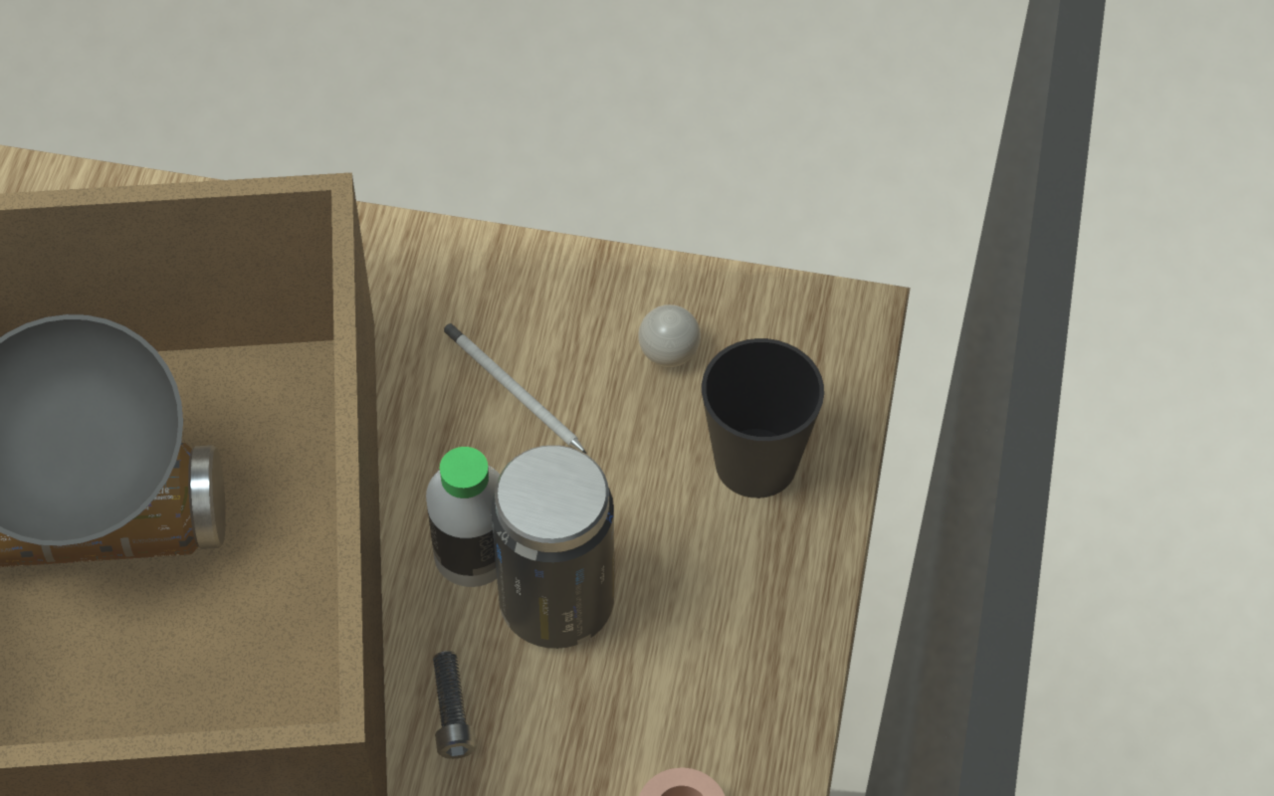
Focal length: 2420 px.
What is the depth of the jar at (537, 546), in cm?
148.5
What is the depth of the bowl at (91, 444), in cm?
152.6
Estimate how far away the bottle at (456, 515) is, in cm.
153.7
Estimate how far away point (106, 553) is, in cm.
154.8
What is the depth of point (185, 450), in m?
1.55
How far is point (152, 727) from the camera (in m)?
1.52
